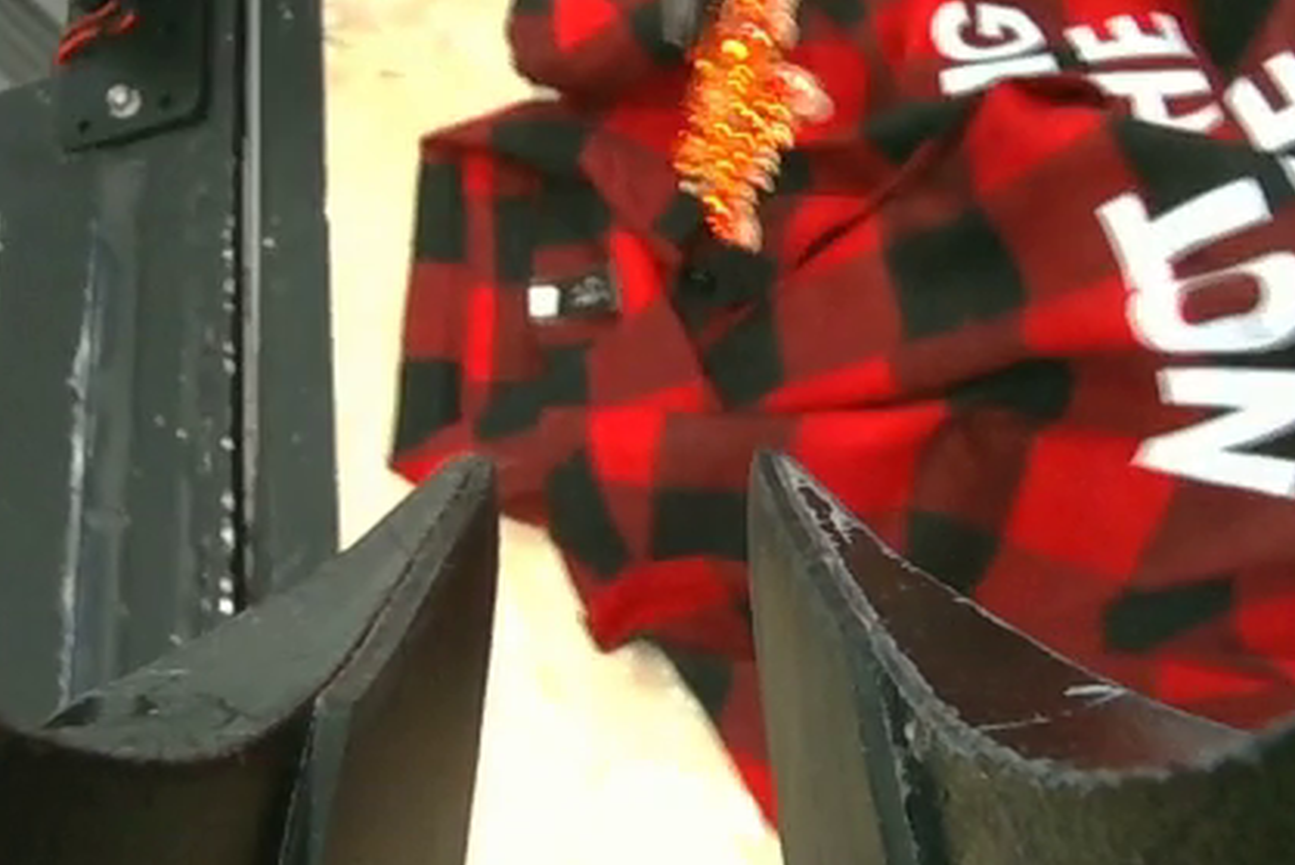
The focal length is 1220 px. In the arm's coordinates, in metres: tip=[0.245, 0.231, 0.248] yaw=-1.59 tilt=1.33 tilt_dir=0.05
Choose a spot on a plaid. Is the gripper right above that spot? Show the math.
Plaid: pixel (1262, 469)
Going straight down, the gripper lands at: (834, 732)
Error right in the image ≈ 0.111 m
Error up in the image ≈ 0.045 m
Image right, in the arm's axes = (cos(yaw), sin(yaw)) = (cos(-1.59), sin(-1.59)) = (-0.019, -1.000)
Image up, in the arm's axes = (-sin(yaw), cos(yaw)) = (1.000, -0.019)
Move = error right × image right + error up × image up = 0.111 × (-0.019, -1.000) + 0.045 × (1.000, -0.019) = (0.043, -0.112) m
Target = tip + move = (0.245, 0.231) + (0.043, -0.112) = (0.288, 0.119) m
Distance to move = √(0.043² + (-0.112)²) = 0.120 m
Lined up (within 0.02 m)? 0.120 ≥ 0.02, so no
